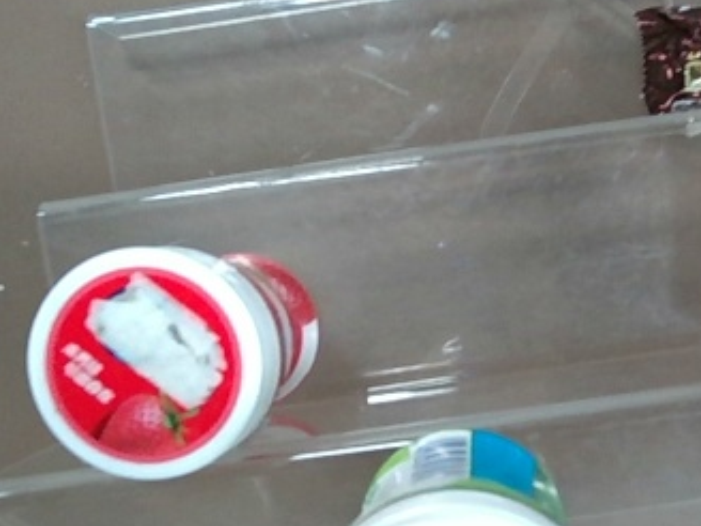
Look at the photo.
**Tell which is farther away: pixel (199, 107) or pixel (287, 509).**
Pixel (199, 107) is the more distant one.

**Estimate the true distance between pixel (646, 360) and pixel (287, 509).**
Approximately 12.9 centimeters.

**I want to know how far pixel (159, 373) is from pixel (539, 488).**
9.1 centimeters or so.

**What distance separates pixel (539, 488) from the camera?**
18.2 centimeters.

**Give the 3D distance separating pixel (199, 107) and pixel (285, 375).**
Just about 18.4 centimeters.

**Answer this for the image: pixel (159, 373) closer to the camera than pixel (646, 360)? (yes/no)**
yes

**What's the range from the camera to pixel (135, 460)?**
Roughly 19.8 centimeters from the viewpoint.

